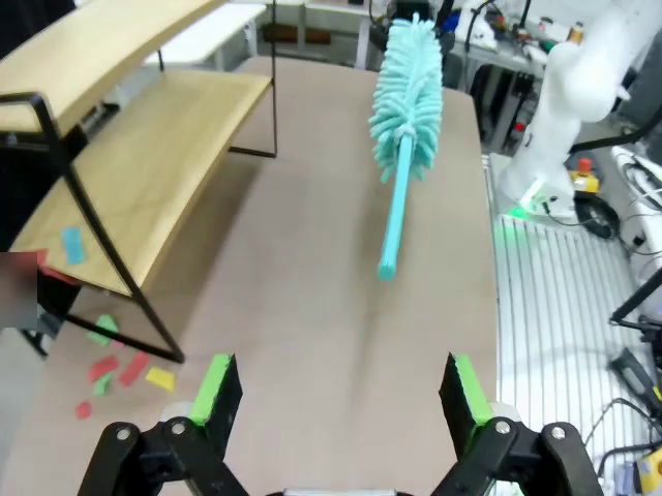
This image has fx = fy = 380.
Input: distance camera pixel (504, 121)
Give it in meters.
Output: ~1.910m
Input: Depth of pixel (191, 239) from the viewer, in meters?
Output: ~0.537m
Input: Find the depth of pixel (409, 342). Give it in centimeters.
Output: ~46.9cm
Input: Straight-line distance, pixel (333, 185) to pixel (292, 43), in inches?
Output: ~115.9in
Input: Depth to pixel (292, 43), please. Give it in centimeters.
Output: ~296.0cm
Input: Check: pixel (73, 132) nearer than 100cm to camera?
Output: Yes
